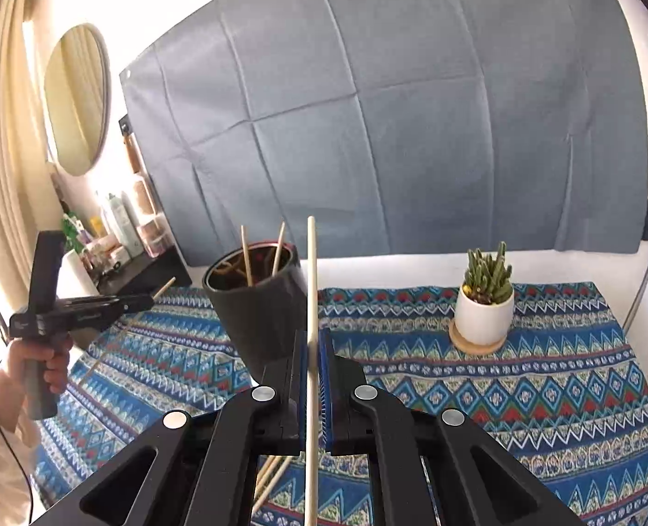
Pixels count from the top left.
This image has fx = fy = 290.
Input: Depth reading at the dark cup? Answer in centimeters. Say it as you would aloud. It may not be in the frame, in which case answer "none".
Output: Twenty-seven centimetres.
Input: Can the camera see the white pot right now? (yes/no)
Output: Yes.
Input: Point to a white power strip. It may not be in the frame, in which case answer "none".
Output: none
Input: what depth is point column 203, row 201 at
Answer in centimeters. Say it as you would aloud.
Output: Sixty-three centimetres.
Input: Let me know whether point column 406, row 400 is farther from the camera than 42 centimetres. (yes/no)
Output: No.
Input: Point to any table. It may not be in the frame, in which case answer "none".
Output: column 399, row 326
